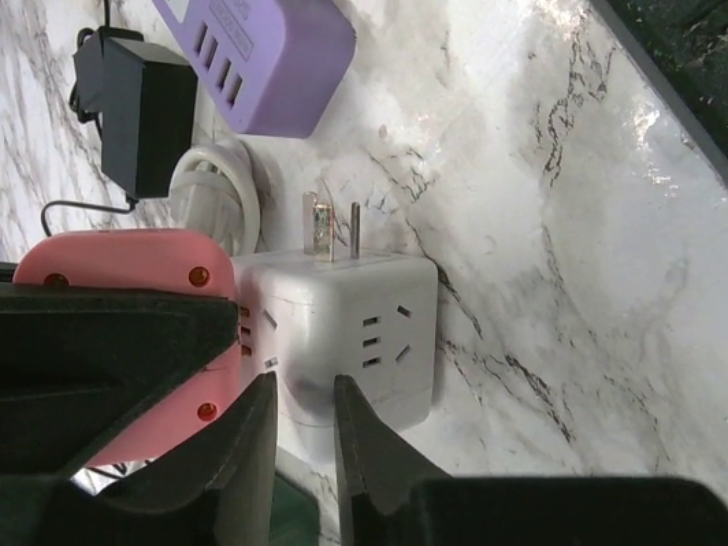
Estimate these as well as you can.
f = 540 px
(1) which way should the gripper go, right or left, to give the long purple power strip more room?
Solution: Right
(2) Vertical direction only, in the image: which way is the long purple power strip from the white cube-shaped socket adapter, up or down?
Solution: Up
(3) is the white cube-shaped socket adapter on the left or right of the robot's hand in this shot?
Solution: Right
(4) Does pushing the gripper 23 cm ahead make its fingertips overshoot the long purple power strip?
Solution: Yes
